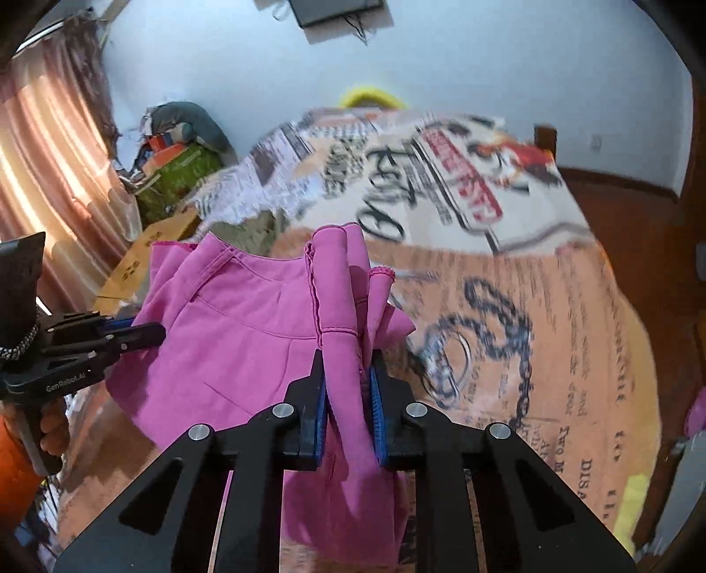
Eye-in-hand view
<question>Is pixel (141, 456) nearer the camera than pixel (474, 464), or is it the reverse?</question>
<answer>Pixel (474, 464)</answer>
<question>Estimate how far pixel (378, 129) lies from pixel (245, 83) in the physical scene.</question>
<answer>Approximately 46.8 in</answer>
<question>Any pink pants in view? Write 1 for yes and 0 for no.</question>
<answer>1</answer>
